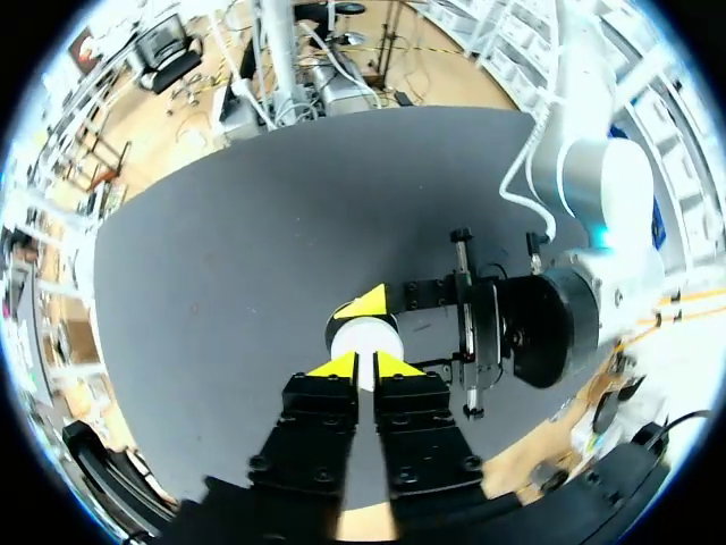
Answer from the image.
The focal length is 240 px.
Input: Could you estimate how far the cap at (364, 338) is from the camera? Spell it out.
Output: one hundred sixteen millimetres
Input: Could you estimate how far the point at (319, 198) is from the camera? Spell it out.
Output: three hundred forty-eight millimetres
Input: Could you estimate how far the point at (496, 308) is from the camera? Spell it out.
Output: one hundred forty-five millimetres
